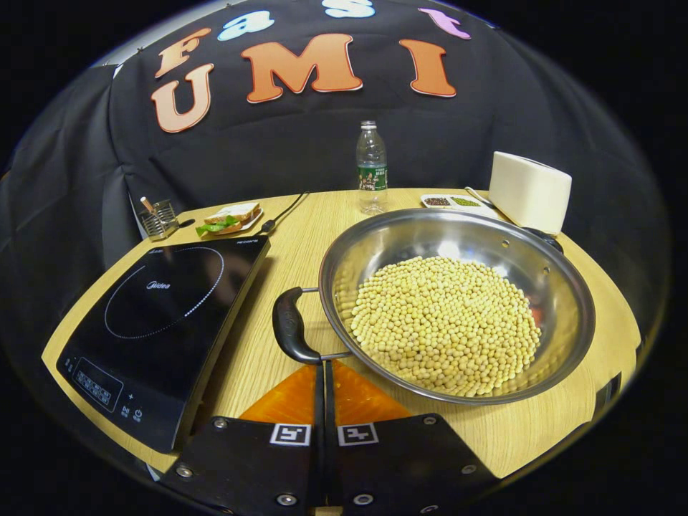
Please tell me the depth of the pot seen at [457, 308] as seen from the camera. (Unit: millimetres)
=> 221 mm
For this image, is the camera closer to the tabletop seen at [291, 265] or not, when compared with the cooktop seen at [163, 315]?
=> no
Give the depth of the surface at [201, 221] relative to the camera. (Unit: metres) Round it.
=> 0.52 m
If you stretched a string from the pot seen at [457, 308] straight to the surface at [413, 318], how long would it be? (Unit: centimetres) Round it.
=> 5 cm
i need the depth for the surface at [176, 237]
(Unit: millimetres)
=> 450 mm
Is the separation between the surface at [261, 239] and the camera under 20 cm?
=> no
